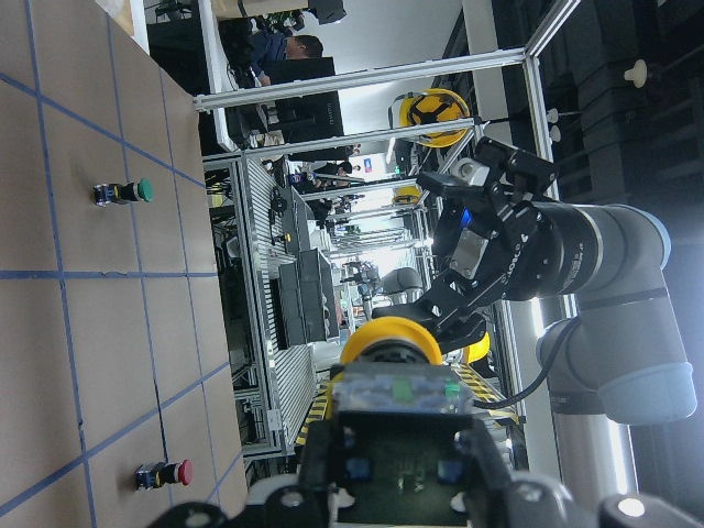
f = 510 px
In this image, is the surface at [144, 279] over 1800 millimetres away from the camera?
No
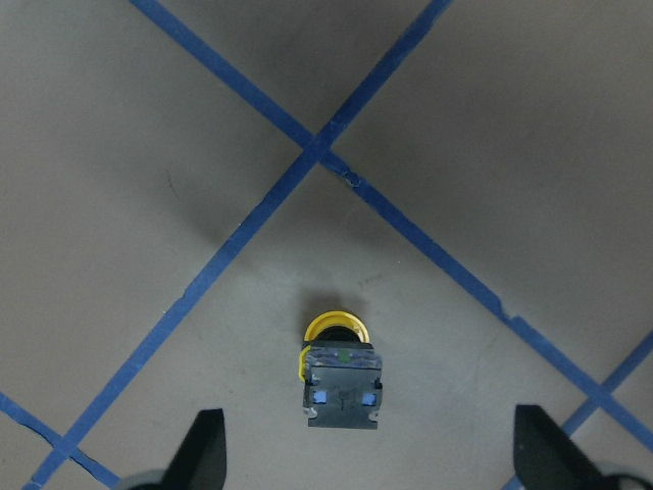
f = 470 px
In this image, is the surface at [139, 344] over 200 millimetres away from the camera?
Yes
